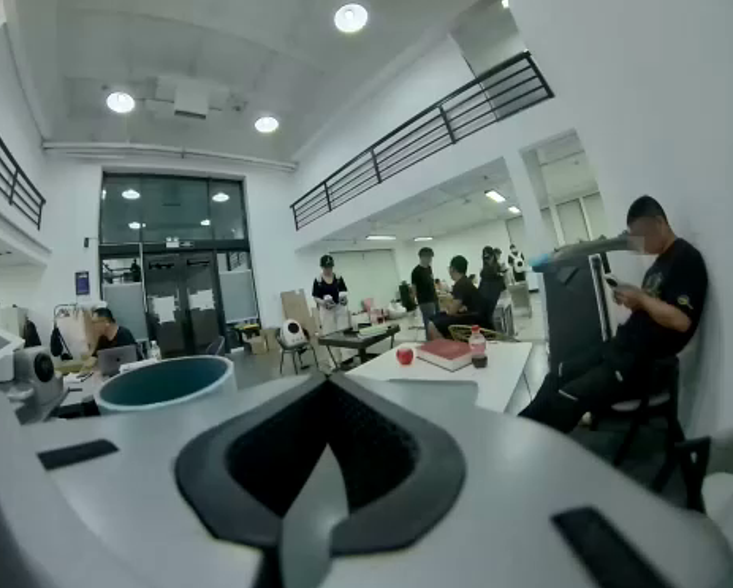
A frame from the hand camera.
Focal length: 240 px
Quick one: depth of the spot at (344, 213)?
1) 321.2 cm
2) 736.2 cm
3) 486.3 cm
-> 3
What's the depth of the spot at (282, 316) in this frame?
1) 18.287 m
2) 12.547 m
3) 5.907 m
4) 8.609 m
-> 3
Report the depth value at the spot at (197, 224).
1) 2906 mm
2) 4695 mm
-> 2
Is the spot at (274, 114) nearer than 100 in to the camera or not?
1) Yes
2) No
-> 2
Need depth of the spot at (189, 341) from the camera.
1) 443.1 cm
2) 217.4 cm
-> 1
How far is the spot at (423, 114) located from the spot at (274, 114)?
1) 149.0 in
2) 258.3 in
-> 1
